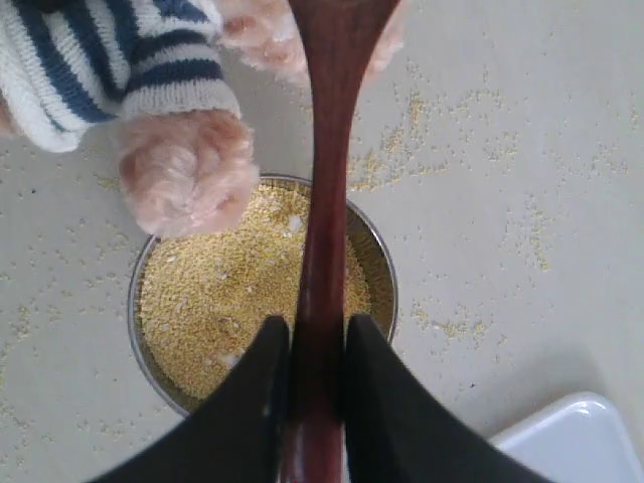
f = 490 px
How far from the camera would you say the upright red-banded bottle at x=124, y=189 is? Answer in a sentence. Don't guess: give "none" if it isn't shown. none
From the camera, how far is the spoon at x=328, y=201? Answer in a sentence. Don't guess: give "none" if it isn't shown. The range from the camera to the spoon at x=328, y=201 is 4.3 inches.
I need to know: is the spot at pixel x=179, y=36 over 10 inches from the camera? nope
